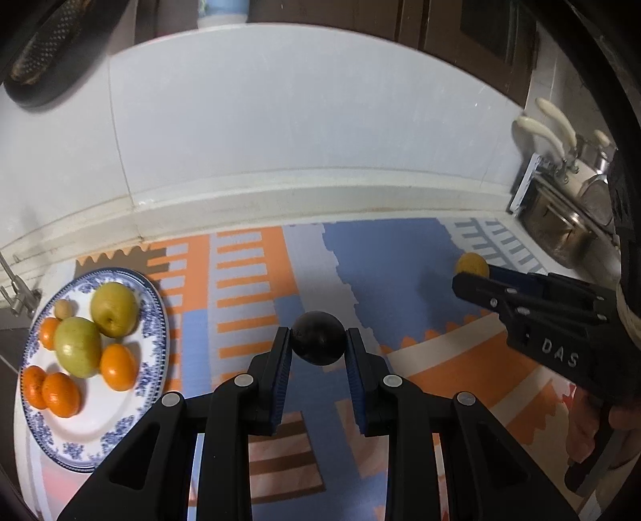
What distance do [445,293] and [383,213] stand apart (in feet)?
0.51

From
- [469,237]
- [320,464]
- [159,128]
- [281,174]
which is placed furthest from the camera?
[469,237]

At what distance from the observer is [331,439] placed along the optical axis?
14.0 centimetres

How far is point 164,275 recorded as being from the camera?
0.23 m

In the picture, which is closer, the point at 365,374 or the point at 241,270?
the point at 365,374

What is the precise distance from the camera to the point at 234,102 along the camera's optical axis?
0.685ft

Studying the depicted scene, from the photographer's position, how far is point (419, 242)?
1.004 feet

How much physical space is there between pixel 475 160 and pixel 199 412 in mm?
499

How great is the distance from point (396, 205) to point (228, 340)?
0.30 metres

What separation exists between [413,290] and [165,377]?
242 millimetres

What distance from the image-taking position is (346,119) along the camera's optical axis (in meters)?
0.26

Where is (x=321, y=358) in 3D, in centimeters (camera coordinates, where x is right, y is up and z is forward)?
(0.2, -4.0, 11.0)

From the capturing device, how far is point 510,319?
0.284 feet

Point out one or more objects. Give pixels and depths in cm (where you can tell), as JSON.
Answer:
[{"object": "steel pot", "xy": [561, 224]}, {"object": "blue-and-white plate", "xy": [156, 320], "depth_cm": 17.6}, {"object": "yellow fruit", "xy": [472, 263], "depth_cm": 15.9}, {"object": "dark round fruit", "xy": [318, 338], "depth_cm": 10.8}]

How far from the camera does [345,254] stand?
275mm

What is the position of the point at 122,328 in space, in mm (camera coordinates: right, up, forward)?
(-164, -48, 156)

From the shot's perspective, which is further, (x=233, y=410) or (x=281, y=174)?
(x=281, y=174)

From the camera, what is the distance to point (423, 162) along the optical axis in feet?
1.08
